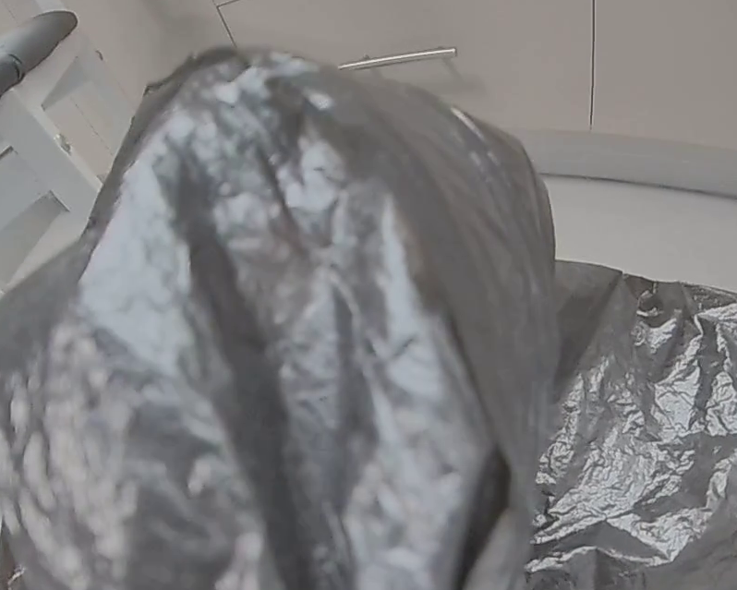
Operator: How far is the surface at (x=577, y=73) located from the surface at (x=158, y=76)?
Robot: Roughly 0.601 m.
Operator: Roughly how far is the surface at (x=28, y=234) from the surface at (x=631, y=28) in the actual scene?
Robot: Roughly 1.303 m.
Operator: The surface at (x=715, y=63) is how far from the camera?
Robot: Roughly 0.449 m.
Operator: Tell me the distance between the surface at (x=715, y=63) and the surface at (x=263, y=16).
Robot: Roughly 0.532 m.
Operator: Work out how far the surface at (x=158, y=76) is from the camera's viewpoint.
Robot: Roughly 0.731 m.
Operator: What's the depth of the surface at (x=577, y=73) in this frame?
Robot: Roughly 0.532 m.
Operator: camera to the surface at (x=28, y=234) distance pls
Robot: Roughly 1.110 m.
